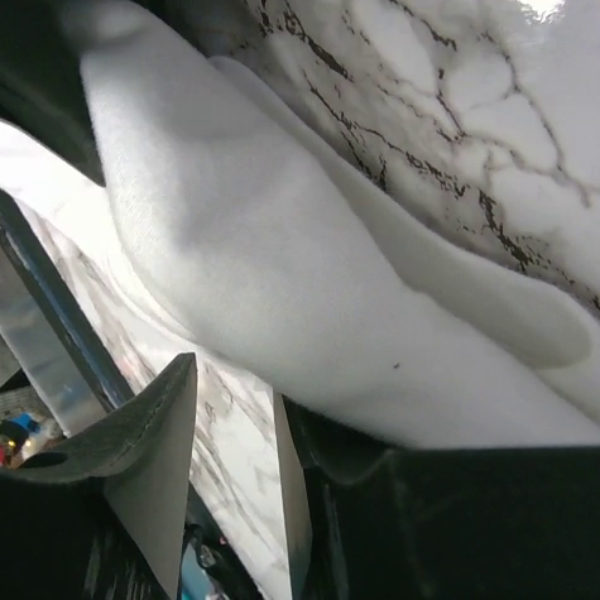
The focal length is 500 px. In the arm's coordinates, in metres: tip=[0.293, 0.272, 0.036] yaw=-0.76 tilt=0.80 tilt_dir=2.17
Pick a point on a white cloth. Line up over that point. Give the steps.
White cloth: pixel (222, 228)
Spot straight below the gripper: (293, 321)
Offset right in the image ~ 0.019 m (as if seen from straight overhead; perspective puts the point's pixel left of the landing spot)
Offset up in the image ~ 0.065 m
Image right, in the arm's axes = (cos(yaw), sin(yaw)) = (cos(-0.76), sin(-0.76)) = (0.725, -0.689)
Image up, in the arm's axes = (-sin(yaw), cos(yaw)) = (0.689, 0.725)
Move = offset right * image right + offset up * image up = 0.019 * (0.725, -0.689) + 0.065 * (0.689, 0.725) = (0.059, 0.034) m
New position = tip + move = (0.293, 0.272) + (0.059, 0.034) = (0.352, 0.306) m
Distance to move = sqrt(0.059**2 + 0.034**2) = 0.068 m
Lined up before the move (within 0.02 m)? 0.068 >= 0.02, so no
